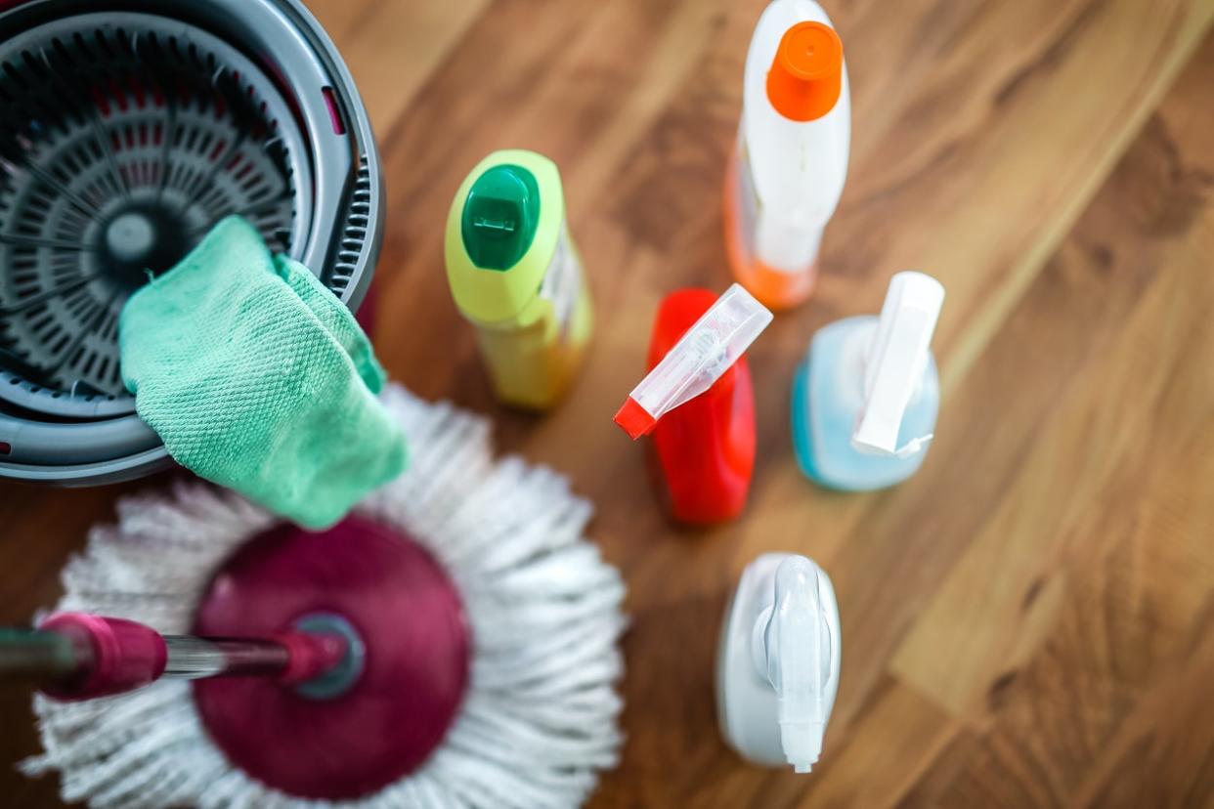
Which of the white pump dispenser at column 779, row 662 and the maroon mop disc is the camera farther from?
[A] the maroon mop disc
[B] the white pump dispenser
A
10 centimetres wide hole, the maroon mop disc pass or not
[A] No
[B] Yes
A
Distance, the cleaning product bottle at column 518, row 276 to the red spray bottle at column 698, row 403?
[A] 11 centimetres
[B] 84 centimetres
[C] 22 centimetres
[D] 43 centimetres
A
